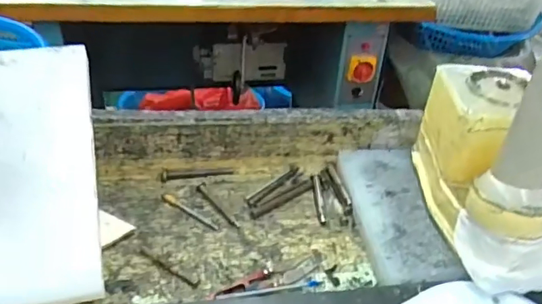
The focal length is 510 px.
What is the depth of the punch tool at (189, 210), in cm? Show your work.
Opposite edges: (163, 194), (217, 230)
Actual span parallel to the image plane ~ 7.1 cm
Span in the image = sqrt((217 - 163)**2 + (230 - 194)**2) = 65 px
Depth = focal length * actual span / span in the image = 510 * 7.1 / 65 = 55.7 cm
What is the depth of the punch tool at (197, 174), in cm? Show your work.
Opposite edges: (160, 178), (233, 169)
Actual span parallel to the image plane ~ 8.8 cm
Span in the image = sqrt((233 - 160)**2 + (178 - 169)**2) = 74 px
Depth = focal length * actual span / span in the image = 510 * 8.8 / 74 = 60.6 cm
